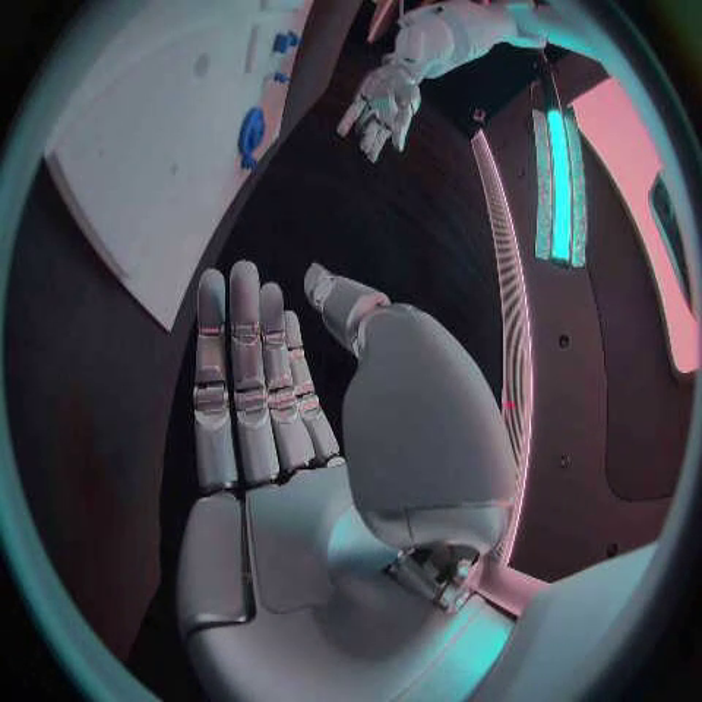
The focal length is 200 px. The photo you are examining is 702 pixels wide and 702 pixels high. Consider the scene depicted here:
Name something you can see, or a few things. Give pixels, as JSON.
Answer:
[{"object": "board", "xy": [145, 163]}]

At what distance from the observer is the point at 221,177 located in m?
0.18

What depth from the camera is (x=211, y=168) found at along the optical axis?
147mm

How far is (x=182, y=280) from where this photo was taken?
0.18 metres

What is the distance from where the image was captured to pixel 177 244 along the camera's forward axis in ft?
0.48

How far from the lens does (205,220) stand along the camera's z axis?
0.18 meters

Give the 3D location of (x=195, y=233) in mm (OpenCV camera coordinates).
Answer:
(-175, -109, 172)

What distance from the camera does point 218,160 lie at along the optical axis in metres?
0.15

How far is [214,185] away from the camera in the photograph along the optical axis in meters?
0.17

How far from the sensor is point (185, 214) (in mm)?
137
